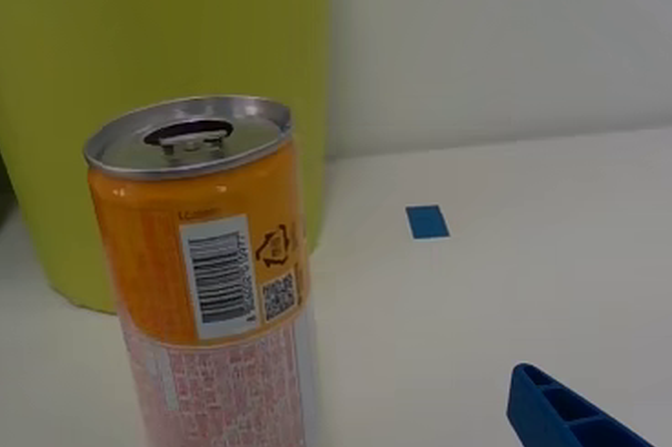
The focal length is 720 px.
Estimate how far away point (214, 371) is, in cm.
17.1
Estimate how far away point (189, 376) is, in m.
0.172
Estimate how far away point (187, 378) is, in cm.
17.3
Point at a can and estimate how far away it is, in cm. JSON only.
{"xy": [203, 234], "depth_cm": 15.5}
